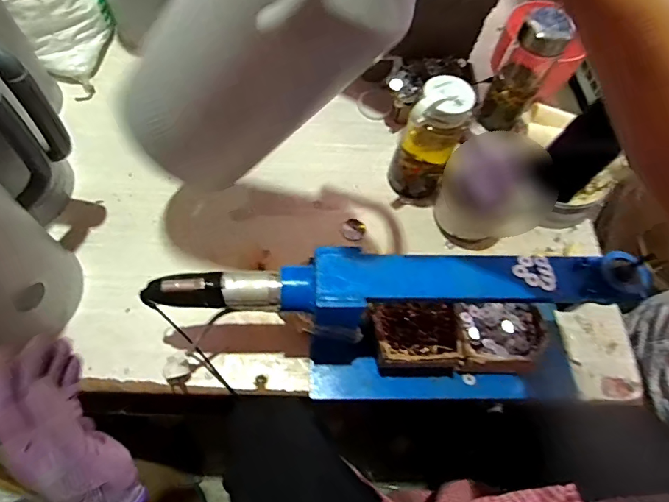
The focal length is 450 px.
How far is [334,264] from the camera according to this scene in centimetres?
47.5

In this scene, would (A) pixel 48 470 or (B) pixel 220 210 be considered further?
(B) pixel 220 210

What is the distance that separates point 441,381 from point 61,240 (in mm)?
572

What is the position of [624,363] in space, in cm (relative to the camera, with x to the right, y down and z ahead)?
(39.6, 15.4, 63.5)

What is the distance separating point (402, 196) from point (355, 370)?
0.299 m

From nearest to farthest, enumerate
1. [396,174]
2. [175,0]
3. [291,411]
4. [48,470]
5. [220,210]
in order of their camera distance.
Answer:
[48,470]
[175,0]
[291,411]
[220,210]
[396,174]

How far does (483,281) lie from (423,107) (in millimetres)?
246

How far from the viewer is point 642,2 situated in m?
0.269

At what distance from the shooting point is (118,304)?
60.1cm

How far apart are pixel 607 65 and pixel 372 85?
547mm

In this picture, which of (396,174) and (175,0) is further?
(396,174)

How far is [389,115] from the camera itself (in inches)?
31.36

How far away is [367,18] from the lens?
1.064 ft

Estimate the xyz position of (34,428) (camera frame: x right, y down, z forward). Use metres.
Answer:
(-0.220, 0.130, 0.315)

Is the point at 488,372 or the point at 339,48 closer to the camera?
the point at 339,48

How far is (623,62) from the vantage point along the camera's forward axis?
11.62 inches

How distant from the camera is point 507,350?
59.5cm

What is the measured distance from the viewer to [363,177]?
0.741 m

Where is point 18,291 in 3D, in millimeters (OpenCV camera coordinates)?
(-356, 46, 484)

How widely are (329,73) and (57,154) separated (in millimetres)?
374

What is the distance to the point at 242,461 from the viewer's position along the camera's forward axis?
21.12 inches

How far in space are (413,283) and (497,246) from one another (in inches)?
11.13

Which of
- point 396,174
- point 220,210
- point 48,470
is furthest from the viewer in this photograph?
point 396,174
